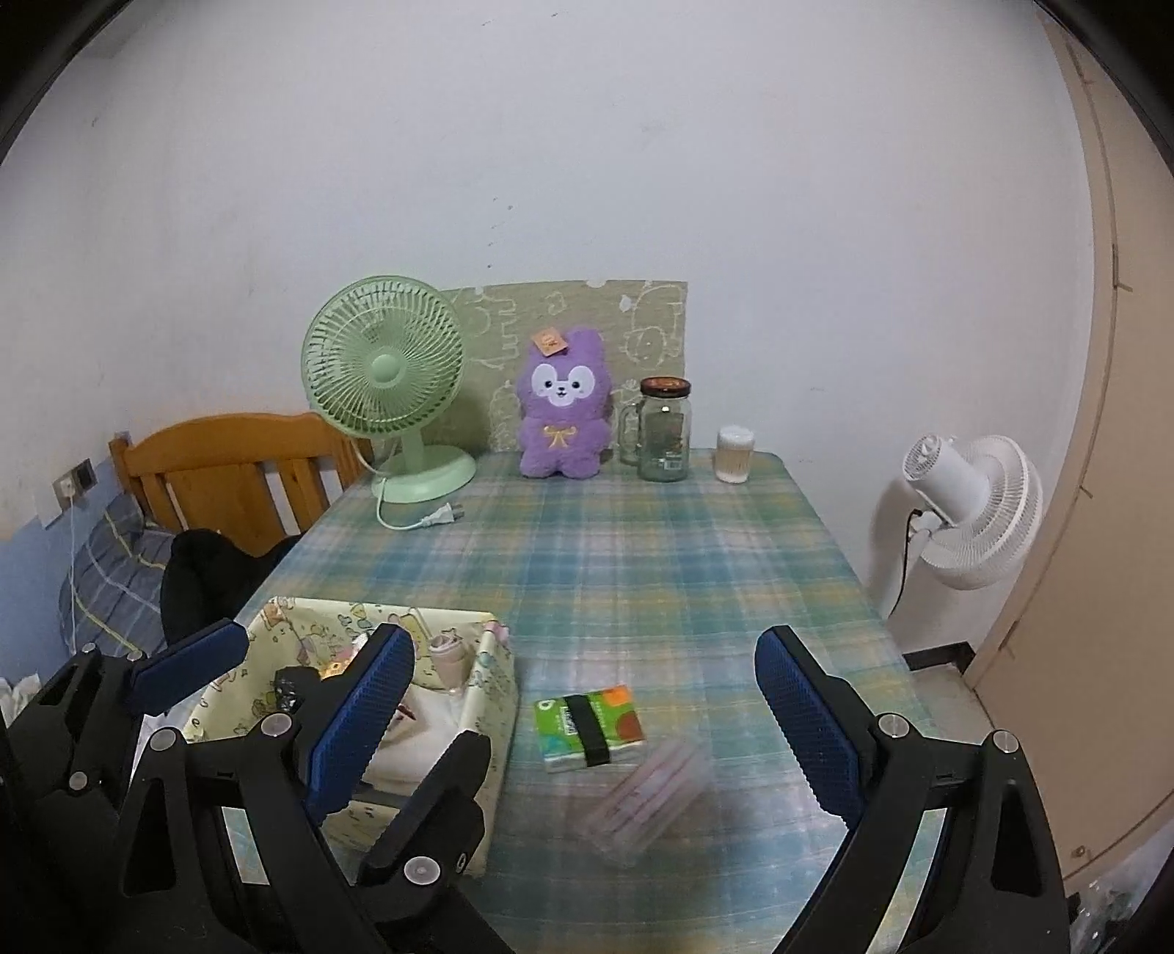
Input: In image terms, which way, right or left, should the gripper shift to go from the purple plush toy over to the green desk fan at (381, 349)?
Output: left
Input: If the green desk fan at (381, 349) were pushed a little toward the right edge of the frame, would it get farther from the centre?
Output: no
Input: If this photo were mirrored left-to-right, would the white fan at (943, 472) then appear to the right of the purple plush toy?
Output: no
Input: Which image half, right or left, should the arm drop a lid in so it is on the other side from the part of the patterned fabric bin at (295, 630)?
Output: right
Input: Would lifting the white fan at (943, 472) straight up in the picture leave it on the left side of the image?
Output: no
